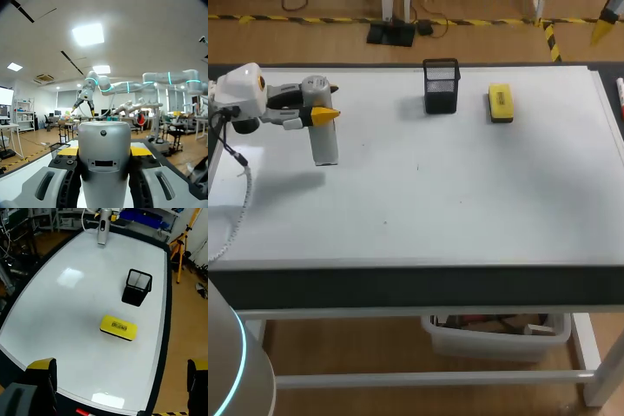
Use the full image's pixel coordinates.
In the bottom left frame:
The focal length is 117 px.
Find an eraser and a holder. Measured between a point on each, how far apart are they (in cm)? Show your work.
Eraser: pixel (117, 327), depth ~ 34.3 cm
Holder: pixel (136, 288), depth ~ 33.9 cm
Gap across the image ~ 12.9 cm
Depth gap = 34.3 - 33.9 = 0.4 cm
Straight-line distance = sqrt(gap across the image**2 + depth gap**2) = sqrt(12.9**2 + 0.4**2) = 12.9 cm
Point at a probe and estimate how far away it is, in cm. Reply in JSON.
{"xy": [101, 232], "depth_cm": 44.1}
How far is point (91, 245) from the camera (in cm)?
56.1
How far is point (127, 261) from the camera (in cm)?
53.7
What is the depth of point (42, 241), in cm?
170.1
